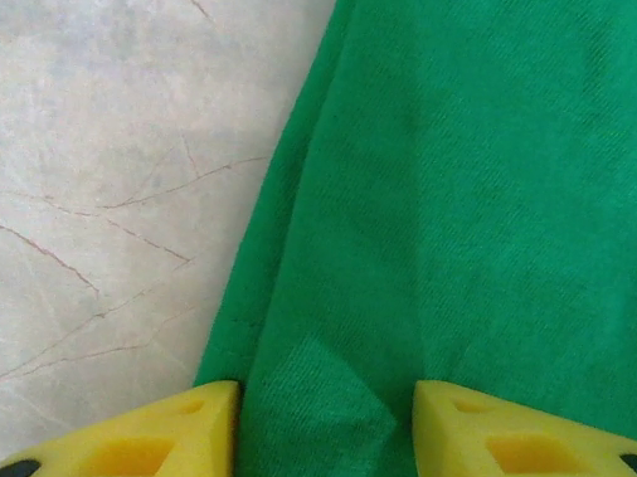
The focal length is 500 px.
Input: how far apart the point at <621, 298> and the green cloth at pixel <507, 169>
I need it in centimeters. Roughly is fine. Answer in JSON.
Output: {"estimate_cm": 4}
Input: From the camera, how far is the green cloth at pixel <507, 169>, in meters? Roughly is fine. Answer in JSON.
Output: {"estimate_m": 0.10}
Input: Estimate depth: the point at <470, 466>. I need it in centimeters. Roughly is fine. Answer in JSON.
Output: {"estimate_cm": 6}
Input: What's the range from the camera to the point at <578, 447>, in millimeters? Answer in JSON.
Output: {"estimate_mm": 66}
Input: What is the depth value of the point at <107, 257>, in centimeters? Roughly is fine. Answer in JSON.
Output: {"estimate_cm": 9}
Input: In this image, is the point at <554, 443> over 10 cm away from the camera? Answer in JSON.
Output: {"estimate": false}
